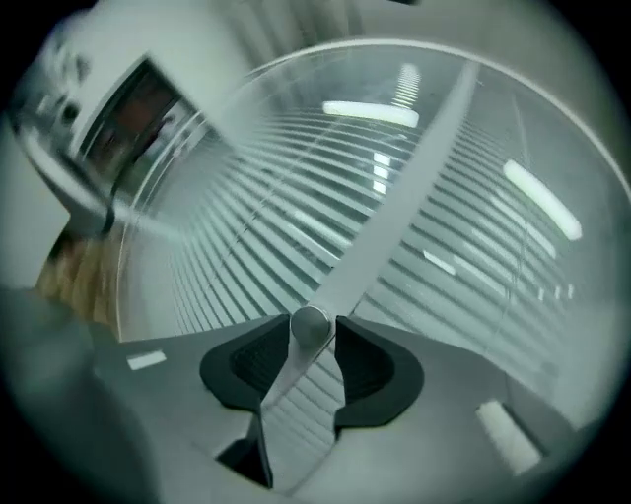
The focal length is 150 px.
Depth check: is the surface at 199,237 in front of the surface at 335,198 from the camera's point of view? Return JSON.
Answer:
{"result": false}
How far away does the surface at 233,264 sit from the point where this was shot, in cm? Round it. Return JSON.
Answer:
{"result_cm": 21}
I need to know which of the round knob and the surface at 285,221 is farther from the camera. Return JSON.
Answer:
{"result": "surface at 285,221"}
